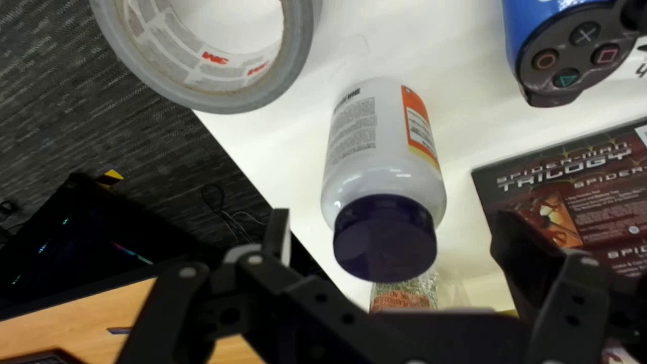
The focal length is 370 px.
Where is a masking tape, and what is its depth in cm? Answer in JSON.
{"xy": [237, 98], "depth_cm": 19.9}
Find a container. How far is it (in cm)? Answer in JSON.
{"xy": [379, 147], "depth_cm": 17.1}
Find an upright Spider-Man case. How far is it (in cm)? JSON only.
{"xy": [570, 201], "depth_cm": 22.3}
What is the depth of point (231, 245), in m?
1.597
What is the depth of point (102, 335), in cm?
61.9
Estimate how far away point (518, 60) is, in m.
0.173
